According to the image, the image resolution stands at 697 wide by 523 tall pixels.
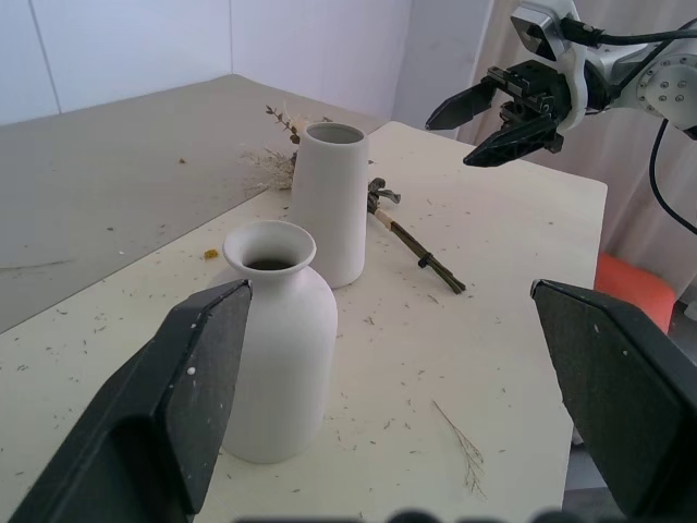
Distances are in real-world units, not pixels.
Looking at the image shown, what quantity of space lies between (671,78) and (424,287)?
276 millimetres

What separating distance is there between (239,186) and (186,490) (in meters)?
0.51

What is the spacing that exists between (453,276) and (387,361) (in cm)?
13.0

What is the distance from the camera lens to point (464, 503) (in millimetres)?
258

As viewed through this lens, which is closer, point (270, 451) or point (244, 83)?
point (270, 451)

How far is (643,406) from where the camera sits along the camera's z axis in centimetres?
6.7

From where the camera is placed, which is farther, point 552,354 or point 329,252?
point 329,252

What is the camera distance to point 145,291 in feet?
1.23

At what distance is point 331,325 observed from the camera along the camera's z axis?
232 mm

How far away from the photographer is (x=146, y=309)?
0.36 meters

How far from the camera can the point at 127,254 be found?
16.22 inches

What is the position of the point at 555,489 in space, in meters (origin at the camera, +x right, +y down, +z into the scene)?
(0.132, 0.143, 0.271)

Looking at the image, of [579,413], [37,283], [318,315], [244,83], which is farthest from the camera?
[244,83]

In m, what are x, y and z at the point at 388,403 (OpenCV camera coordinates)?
(0.028, 0.100, 0.310)

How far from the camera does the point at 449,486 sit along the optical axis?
10.48 inches

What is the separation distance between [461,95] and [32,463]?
42.9cm

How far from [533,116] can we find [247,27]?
0.80 metres

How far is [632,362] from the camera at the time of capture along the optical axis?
2.68 inches

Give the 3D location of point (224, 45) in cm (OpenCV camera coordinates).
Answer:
(-26.1, -46.5, 90.0)

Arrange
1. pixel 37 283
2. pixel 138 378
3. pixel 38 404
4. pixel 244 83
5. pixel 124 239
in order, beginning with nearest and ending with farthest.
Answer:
pixel 138 378, pixel 38 404, pixel 37 283, pixel 124 239, pixel 244 83

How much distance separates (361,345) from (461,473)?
121 mm

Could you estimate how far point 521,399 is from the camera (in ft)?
1.07

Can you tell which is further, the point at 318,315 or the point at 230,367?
the point at 318,315
